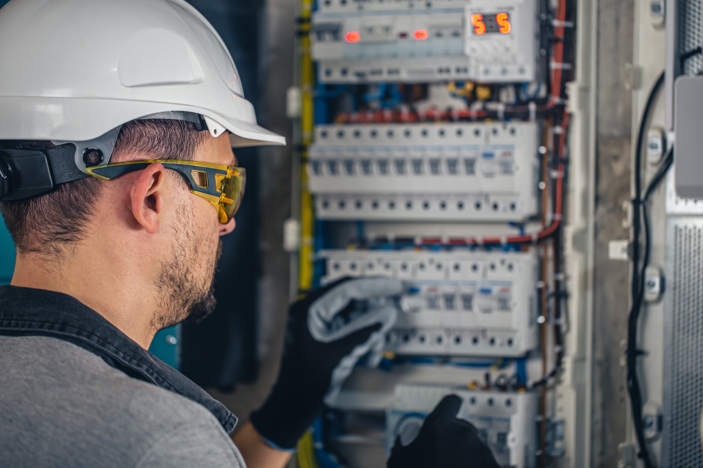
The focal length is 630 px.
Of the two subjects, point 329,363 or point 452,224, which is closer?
point 329,363

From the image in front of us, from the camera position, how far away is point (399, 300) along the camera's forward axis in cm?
226

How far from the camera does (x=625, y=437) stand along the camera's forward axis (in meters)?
2.08

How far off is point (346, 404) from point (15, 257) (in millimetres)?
1339

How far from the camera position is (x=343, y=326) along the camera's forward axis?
212 cm

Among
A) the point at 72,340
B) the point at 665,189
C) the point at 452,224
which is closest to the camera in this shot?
the point at 72,340

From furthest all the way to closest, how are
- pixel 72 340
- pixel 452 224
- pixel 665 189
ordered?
pixel 452 224 > pixel 665 189 > pixel 72 340

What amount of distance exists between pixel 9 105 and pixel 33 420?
0.60m

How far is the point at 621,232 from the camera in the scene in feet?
6.93

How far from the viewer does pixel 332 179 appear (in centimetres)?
234

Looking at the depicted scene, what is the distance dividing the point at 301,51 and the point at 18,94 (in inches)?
56.5

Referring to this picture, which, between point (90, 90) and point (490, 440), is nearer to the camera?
point (90, 90)

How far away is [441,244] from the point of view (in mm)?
2361

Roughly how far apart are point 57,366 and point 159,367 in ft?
0.70

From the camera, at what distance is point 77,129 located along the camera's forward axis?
1.15 m

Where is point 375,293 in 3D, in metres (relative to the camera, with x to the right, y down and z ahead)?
(0.08, 0.20, 2.12)

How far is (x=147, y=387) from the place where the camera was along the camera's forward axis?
92cm

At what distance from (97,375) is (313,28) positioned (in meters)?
1.73

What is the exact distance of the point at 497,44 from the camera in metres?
2.12

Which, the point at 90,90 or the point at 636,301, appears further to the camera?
the point at 636,301

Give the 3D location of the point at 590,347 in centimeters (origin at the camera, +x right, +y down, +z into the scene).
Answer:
(81, 39, 213)

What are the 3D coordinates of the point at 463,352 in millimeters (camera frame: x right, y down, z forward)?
(401, 424, 2246)

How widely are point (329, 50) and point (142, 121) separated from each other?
1231mm
